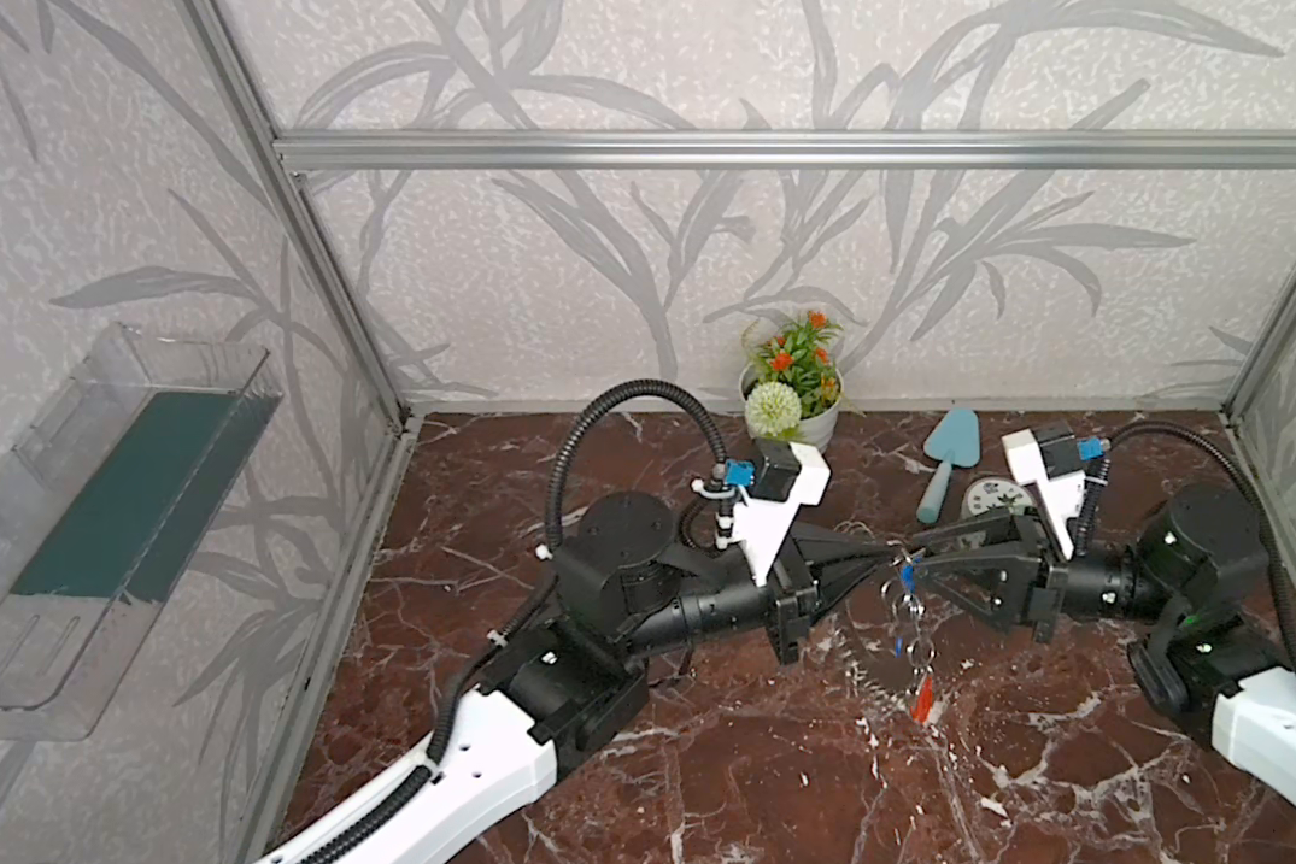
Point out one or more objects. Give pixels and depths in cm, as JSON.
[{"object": "potted artificial flowers", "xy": [791, 388], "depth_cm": 105.1}]
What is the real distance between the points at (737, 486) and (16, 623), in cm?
55.0
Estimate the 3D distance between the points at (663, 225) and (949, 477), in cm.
47.6
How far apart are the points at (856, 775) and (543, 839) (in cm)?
31.6
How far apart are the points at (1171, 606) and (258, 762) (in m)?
0.930
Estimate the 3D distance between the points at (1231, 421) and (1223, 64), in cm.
51.1
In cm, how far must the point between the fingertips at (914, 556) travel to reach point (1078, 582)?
11.8
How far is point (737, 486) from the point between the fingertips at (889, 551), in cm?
13.7
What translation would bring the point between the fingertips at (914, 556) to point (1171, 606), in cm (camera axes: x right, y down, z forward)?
16.5, 2.9, -6.4
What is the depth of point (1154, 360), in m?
1.245
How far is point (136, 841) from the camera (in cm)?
78.9
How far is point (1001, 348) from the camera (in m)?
1.225
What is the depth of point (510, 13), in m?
0.886
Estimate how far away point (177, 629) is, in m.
0.850
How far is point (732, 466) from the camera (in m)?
0.545
